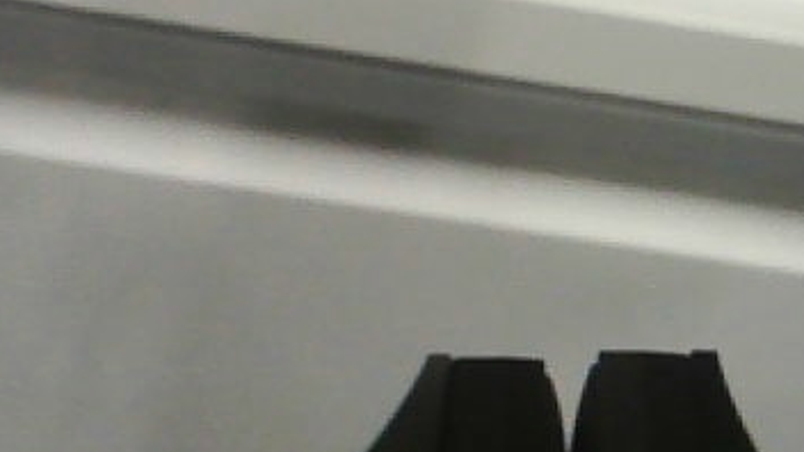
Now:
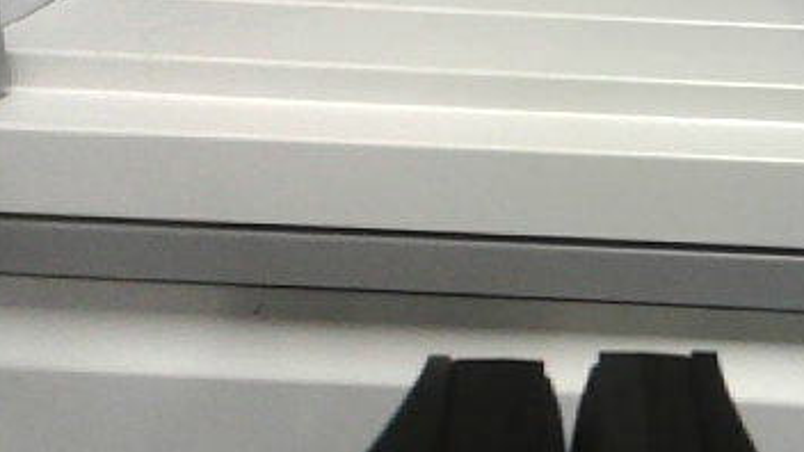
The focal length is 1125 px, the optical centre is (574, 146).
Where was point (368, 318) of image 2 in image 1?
[296, 133]
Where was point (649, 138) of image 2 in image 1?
out of view
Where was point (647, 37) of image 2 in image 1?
out of view
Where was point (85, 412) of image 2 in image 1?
out of view
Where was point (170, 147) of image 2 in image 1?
out of view
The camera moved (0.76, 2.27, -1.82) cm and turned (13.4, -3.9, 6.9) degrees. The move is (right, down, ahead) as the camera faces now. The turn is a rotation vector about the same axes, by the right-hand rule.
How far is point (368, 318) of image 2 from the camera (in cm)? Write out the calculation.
Match in image 1: (296, 133)
Lens distortion: small
With the camera's turn undone = (296, 133) rotated by (-13.4, 3.9, -6.9) degrees = (386, 428)
Shift in y = 428 - 318 = 110 px
Pixels from centre = 428 - 146 = 282 px
Depth = (focal length * move down - pixels from centre * move ahead) / shift = (1125 * 2.27 - 282 * (-1.82)) / 110 = (2553.75 - (-513.24)) / 110 = 3066.99 / 110 = 27.9 cm
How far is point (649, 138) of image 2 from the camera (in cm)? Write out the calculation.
Match in image 1: out of view, so can't triangulate
Depth: about 26.4 cm
